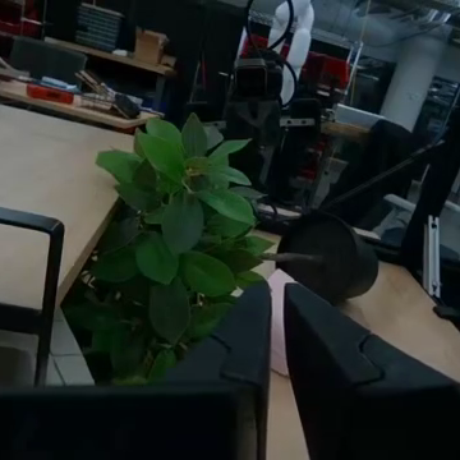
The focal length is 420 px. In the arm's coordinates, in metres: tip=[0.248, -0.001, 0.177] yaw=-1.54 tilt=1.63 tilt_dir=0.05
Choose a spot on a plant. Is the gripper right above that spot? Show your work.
Plant: at (174, 260)
Going straight down, the gripper lands at: (230, 441)
Error right in the picture ~ -0.039 m
Error up in the picture ~ 0.152 m
Picture right, in the arm's axes = (cos(yaw), sin(yaw)) = (cos(-1.54), sin(-1.54)) = (0.031, -1.000)
Picture up, in the arm's axes = (-sin(yaw), cos(yaw)) = (1.000, 0.031)
Move = error right * picture right + error up * picture up = -0.039 * (0.031, -1.000) + 0.152 * (1.000, 0.031) = (0.151, 0.044) m
Target = tip + move = (0.248, -0.001) + (0.151, 0.044) = (0.399, 0.043) m
Distance to move = sqrt(0.151**2 + 0.044**2) = 0.157 m
Lined up (within 0.02 m)? 0.157 >= 0.02, so no
